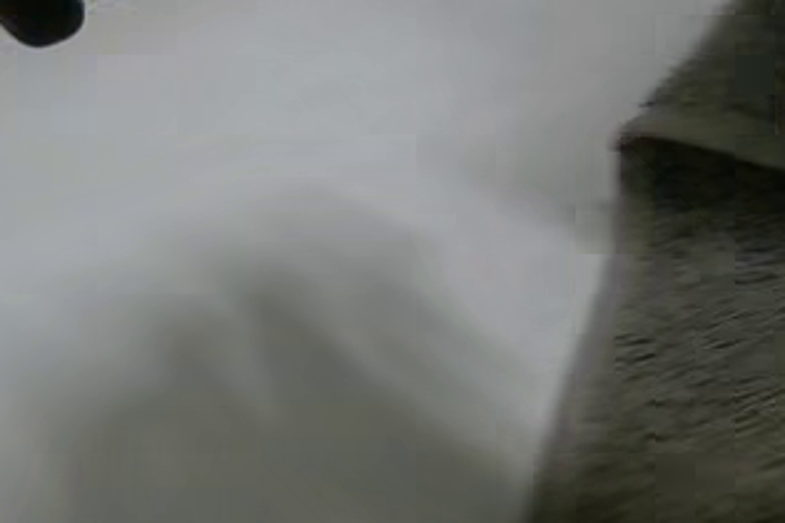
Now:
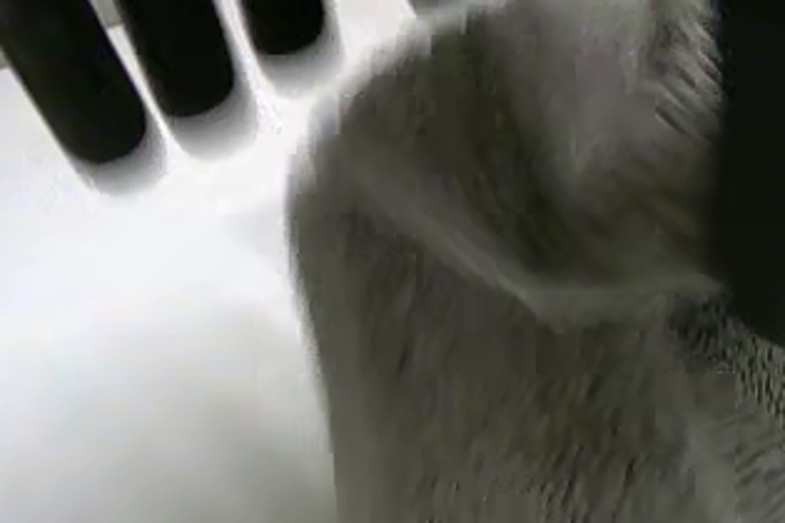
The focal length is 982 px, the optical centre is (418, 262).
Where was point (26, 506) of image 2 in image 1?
[173, 370]
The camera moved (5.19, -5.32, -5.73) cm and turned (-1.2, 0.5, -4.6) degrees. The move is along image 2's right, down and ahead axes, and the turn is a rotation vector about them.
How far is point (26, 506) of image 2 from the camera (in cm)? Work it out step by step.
Match in image 1: (173, 370)
Lens distortion: small
With the camera's turn undone = (173, 370) rotated by (1.2, -0.5, 4.6) degrees = (157, 329)
Shift in y = 329 − 506 = -177 px
Pixels from centre = 329 − 262 = 67 px
Depth = (focal length × move down − pixels from centre × move ahead) / shift = (982 × (-5.32) − 67 × (-5.73)) / (-177) = (-5224.24 − (-383.91)) / (-177) = -4840.33 / (-177) = 27.3 cm
